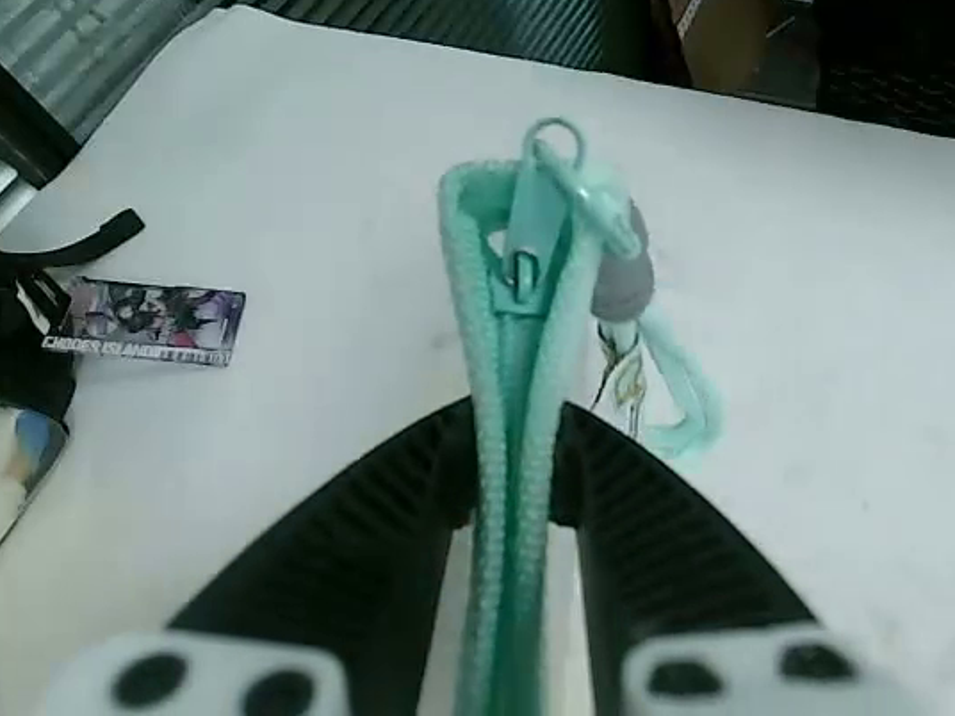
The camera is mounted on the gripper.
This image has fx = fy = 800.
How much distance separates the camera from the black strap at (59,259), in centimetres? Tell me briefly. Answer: Measured from the camera, the black strap at (59,259) is 53.6 centimetres away.
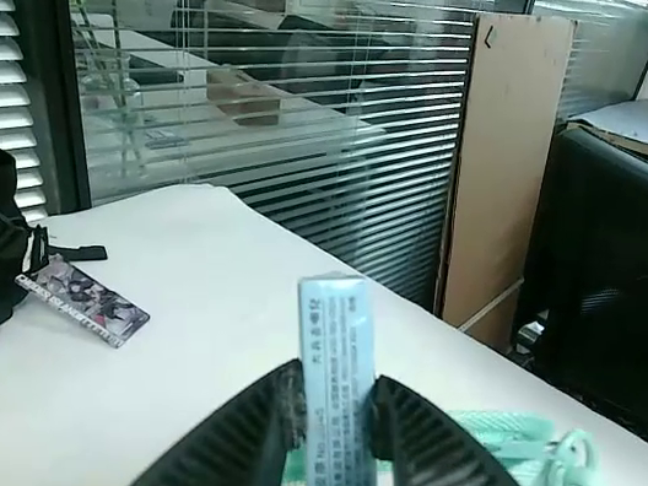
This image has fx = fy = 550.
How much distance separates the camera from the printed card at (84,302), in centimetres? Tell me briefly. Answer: Measured from the camera, the printed card at (84,302) is 47.0 centimetres away.
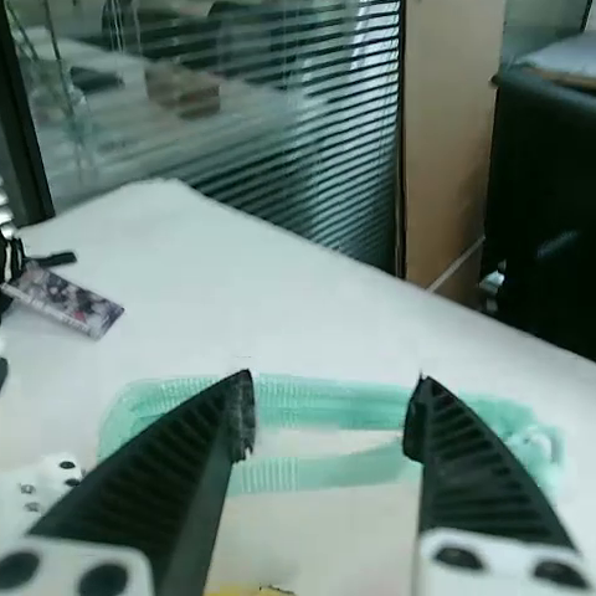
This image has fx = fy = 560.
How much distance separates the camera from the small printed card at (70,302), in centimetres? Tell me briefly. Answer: Measured from the camera, the small printed card at (70,302) is 52.0 centimetres away.
